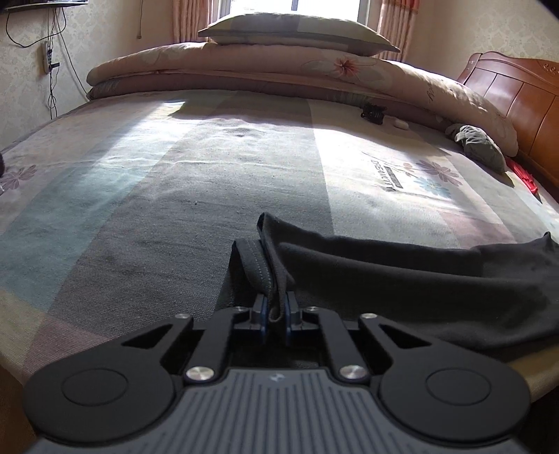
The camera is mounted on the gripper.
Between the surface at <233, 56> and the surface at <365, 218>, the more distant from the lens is the surface at <233, 56>.
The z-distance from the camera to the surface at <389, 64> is 704 millimetres.
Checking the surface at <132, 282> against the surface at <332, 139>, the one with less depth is the surface at <132, 282>.
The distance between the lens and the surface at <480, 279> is 180 millimetres.
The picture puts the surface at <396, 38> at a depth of 1704 millimetres.
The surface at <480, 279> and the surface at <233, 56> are 903 millimetres apart.
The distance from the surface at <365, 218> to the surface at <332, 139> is 259 millimetres.
